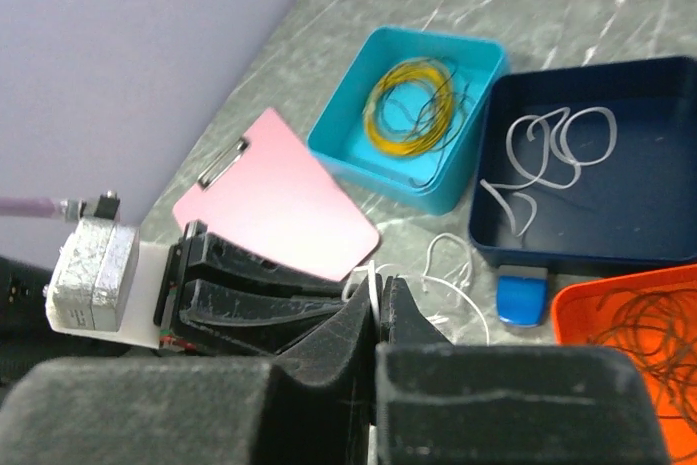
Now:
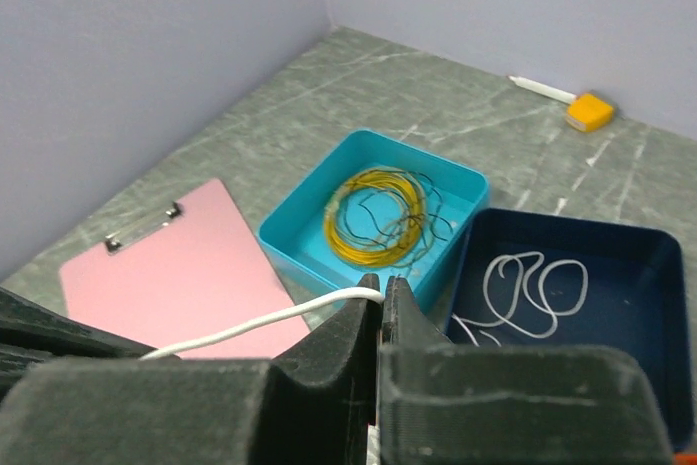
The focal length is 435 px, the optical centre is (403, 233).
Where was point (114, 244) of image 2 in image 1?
[205, 182]
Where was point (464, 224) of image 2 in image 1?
[483, 97]
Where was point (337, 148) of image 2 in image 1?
[361, 52]
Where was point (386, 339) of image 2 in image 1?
on the gripper
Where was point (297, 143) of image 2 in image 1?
[331, 57]
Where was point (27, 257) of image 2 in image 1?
[149, 205]
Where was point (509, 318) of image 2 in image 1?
[541, 176]
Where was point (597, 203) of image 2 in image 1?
[629, 43]
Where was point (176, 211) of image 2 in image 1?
[244, 144]
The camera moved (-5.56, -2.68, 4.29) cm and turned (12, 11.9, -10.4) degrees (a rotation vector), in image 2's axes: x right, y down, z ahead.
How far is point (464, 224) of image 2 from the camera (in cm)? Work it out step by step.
Same point in image 1: (483, 97)
Lens distortion: small
Without the rotation = (483, 97) rotated by (-12, -11.9, 10.4) degrees = (404, 201)
Disparity in x = 404 − 464 = -60 px
Pixels from centre = 404 − 403 = 1 px
Depth = (focal length × move right − pixels from centre × move ahead) ÷ disparity = (435 × (-5.56) − 1 × 4.29) ÷ (-60) = (-2418.6 − 4.29) ÷ (-60) = -2422.89 ÷ (-60) = 40.4 cm
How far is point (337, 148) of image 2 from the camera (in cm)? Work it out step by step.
Same point in image 1: (361, 52)
Lens distortion: small
Without the rotation = (361, 52) rotated by (-12, -11.9, 10.4) degrees = (298, 135)
Disparity in x = 298 − 337 = -39 px
Pixels from centre = 298 − 403 = -105 px
Depth = (focal length × move right − pixels from centre × move ahead) ÷ disparity = (435 × (-5.56) − (-105) × 4.29) ÷ (-39) = (-2418.6 − (-450.45)) ÷ (-39) = -1968.15 ÷ (-39) = 50.5 cm
